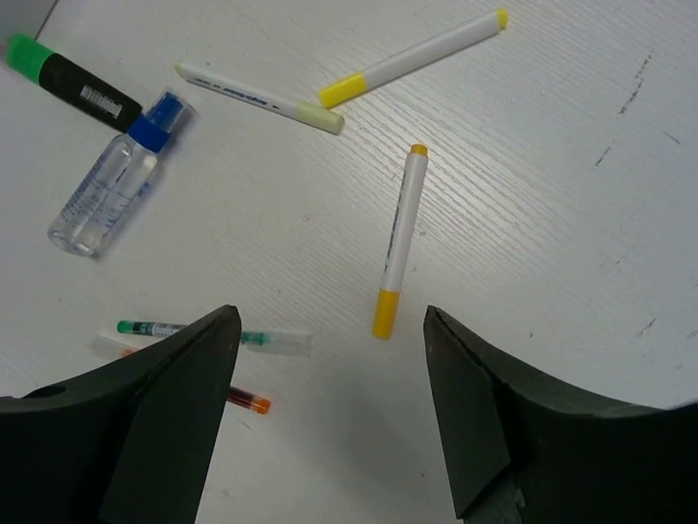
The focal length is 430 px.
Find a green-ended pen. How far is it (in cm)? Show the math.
Pixel: (49, 70)
Opposite edges: (62, 98), (80, 67)
Size in the image = sqrt((80 - 62)^2 + (98 - 67)^2) = 36 px
Real size: about 2.6 cm
Depth = focal length * real size / size in the image = 430 * 2.6 / 36 = 31.1 cm
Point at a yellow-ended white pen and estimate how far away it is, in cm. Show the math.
Pixel: (416, 166)
Opposite edges: (381, 338), (420, 144)
Size in the image = sqrt((420 - 381)^2 + (338 - 144)^2) = 198 px
Real size: about 12.3 cm
Depth = focal length * real size / size in the image = 430 * 12.3 / 198 = 26.7 cm
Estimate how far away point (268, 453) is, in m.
0.295
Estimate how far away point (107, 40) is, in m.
0.307
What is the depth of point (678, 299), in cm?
24.6
